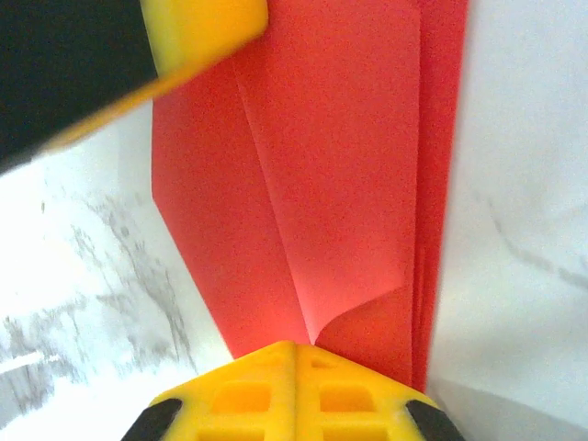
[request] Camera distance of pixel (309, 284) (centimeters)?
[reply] 9.1 centimeters
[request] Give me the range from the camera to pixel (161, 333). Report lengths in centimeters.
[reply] 13.3 centimeters
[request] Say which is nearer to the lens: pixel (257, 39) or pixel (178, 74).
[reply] pixel (178, 74)
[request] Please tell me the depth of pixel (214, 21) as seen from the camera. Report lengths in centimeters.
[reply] 7.1 centimeters
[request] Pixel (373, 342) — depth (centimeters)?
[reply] 8.1 centimeters
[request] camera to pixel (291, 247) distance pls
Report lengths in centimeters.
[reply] 9.3 centimeters
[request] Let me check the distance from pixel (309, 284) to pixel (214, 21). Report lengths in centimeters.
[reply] 6.2 centimeters
